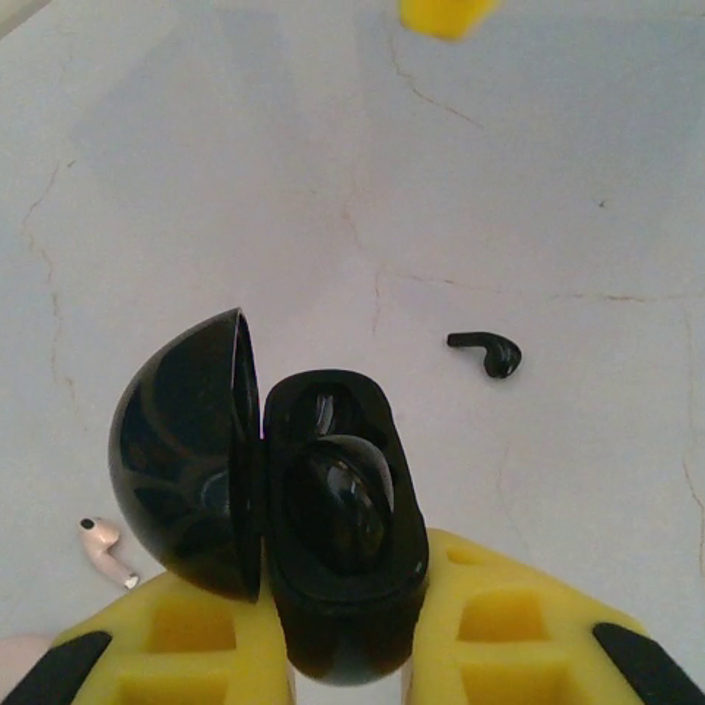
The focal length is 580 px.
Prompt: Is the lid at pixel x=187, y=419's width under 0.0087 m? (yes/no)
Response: no

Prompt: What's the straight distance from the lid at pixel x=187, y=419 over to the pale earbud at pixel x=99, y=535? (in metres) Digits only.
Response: 0.174

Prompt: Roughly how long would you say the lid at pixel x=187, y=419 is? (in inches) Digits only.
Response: 1.2

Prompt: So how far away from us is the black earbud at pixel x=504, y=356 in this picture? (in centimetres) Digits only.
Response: 23.4

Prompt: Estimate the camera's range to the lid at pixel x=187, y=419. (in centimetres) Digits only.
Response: 6.9

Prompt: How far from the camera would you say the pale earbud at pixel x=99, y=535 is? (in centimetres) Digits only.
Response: 21.5

